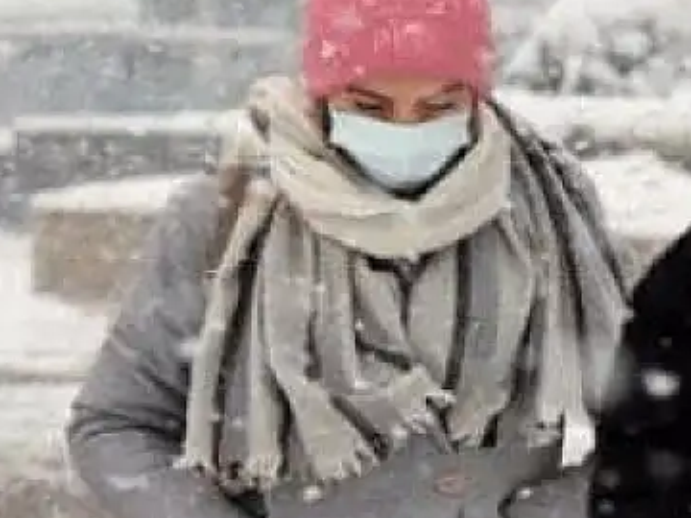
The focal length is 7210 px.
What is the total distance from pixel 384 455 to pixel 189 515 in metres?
0.24

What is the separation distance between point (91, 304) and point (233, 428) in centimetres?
2792

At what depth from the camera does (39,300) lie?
37.4m

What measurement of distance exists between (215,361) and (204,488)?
0.51ft

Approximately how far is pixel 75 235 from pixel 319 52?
27.9 metres

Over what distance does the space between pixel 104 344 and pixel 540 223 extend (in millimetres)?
600

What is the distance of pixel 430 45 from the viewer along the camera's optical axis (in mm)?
8372

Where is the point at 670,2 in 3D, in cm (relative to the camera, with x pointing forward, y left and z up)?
(4069, -184, 145)

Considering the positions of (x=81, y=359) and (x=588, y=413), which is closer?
(x=588, y=413)

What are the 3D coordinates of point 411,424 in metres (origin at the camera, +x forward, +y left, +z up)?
(8.32, -0.08, -0.19)

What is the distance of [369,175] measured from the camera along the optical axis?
8496 millimetres

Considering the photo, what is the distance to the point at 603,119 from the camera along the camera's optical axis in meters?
35.8

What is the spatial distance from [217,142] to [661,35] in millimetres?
29602

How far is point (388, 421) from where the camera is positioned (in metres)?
8.31

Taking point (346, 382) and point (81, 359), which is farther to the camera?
point (81, 359)

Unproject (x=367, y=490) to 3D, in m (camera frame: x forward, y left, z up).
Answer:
(8.41, -0.03, -0.27)

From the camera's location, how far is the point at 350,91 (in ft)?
27.8

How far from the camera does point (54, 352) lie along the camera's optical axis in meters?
34.8

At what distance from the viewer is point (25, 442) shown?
28.2 metres

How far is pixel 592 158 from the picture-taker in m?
35.5
